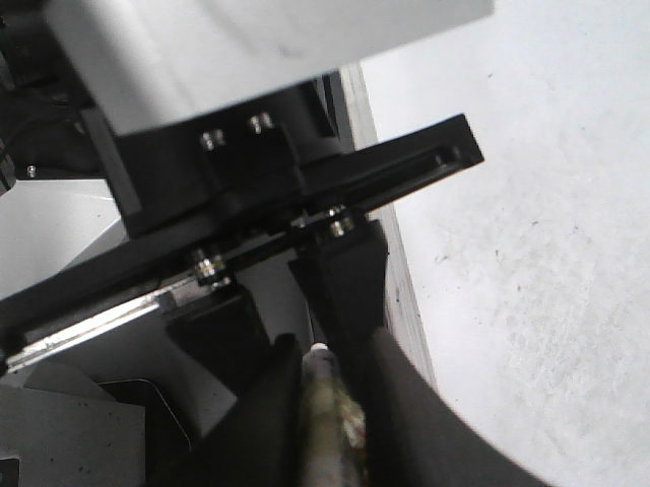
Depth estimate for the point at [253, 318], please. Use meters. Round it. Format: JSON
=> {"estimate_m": 0.13}
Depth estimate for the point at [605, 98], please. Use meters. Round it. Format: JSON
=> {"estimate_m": 0.29}
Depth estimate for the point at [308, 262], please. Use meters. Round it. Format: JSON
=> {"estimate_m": 0.14}
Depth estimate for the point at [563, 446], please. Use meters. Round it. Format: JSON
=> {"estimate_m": 0.24}
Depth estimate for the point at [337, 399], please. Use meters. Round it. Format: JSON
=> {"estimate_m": 0.10}
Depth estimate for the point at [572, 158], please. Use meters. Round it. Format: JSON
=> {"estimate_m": 0.29}
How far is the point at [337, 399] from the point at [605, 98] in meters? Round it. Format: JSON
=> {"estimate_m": 0.27}
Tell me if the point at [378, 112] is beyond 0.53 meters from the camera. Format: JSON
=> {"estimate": false}
